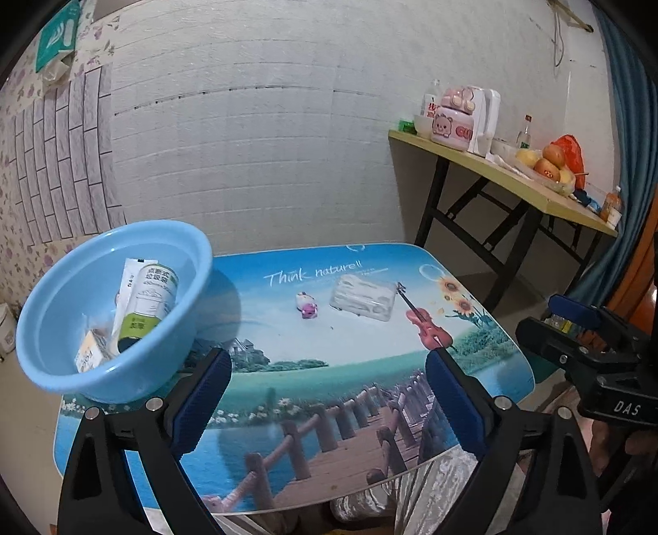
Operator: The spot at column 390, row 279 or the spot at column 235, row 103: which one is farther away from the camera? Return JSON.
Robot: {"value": "spot at column 235, row 103"}
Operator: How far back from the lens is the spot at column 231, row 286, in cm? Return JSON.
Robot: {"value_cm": 33.4}
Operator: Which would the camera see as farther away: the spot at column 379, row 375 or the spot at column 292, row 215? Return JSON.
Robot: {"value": "spot at column 292, row 215"}
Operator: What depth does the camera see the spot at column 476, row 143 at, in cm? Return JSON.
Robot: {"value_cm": 56.6}
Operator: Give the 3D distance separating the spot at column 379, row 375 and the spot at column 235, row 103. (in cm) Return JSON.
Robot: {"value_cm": 74.0}
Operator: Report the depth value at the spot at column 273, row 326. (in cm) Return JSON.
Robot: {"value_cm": 28.5}
